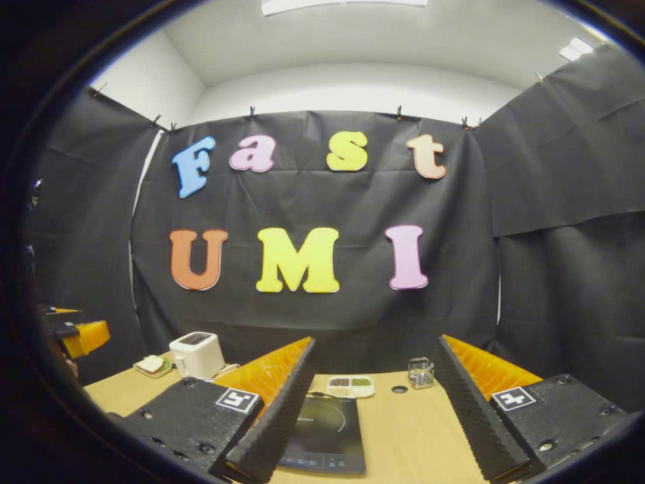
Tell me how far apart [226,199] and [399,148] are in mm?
894

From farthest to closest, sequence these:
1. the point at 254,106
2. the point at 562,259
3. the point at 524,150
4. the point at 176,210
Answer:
the point at 254,106 → the point at 176,210 → the point at 524,150 → the point at 562,259

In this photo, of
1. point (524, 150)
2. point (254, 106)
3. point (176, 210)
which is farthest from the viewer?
point (254, 106)

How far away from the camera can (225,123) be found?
1.129 m

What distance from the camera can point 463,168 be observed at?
3.183 feet

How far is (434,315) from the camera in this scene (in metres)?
0.871

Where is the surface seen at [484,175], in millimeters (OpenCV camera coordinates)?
(791, -396, 927)

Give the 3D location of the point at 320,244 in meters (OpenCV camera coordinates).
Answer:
(-0.010, 0.012, 1.012)

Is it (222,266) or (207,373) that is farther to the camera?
(222,266)

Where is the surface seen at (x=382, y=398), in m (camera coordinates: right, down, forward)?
(0.155, 0.556, 0.560)

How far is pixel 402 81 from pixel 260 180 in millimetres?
1250

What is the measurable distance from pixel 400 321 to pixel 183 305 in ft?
3.287

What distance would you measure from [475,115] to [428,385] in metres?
1.660

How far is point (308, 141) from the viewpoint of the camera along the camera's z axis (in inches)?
43.59

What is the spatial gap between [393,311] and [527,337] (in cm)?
59.3

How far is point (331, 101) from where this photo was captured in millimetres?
1177

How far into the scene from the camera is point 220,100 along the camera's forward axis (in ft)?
3.982

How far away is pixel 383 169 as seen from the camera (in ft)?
3.409

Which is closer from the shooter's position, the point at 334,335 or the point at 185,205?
the point at 334,335

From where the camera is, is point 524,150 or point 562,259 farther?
point 524,150

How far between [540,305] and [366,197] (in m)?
0.908

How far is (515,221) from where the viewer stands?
724mm

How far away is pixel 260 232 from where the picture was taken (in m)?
1.038
